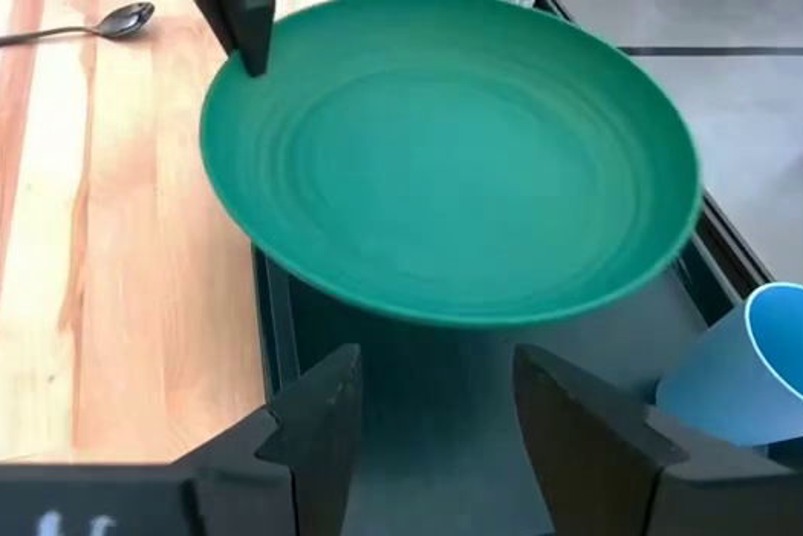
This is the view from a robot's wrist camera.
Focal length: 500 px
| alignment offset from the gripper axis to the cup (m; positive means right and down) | [0.183, 0.080] |
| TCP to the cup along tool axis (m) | 0.118 |
